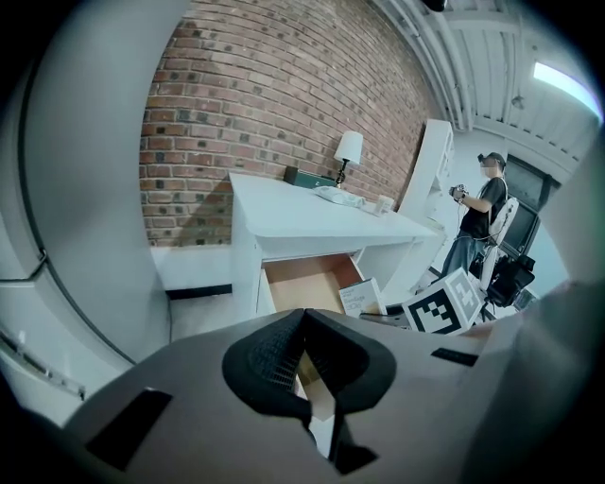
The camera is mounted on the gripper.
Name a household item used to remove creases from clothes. An iron
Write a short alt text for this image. A fisheye view past a black gripper of a white desk by a brick wall, with a person standing to the right.
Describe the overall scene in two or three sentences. A white desk stands against a red brick wall, with a small lamp and a few other items on top. A person in dark clothing and a cap stands on the right, holding a device in front of them. Black gripper fingers are visible at the bottom of the view.
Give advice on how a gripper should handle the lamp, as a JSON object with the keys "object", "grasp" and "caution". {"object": "lamp", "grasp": "close gently around the narrow stem below the shade", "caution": "avoid squeezing the shade and keep the lamp upright"}
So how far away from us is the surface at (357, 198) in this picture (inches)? ~20.0 inches
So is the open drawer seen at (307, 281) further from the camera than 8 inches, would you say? yes
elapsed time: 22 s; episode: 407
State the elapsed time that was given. 22 s
